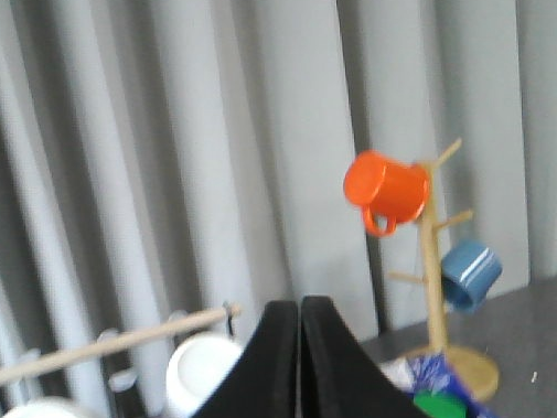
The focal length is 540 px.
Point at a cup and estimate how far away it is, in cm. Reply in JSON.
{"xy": [389, 189], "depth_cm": 57.1}
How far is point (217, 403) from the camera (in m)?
0.077
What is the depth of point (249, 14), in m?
0.677
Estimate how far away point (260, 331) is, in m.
0.099
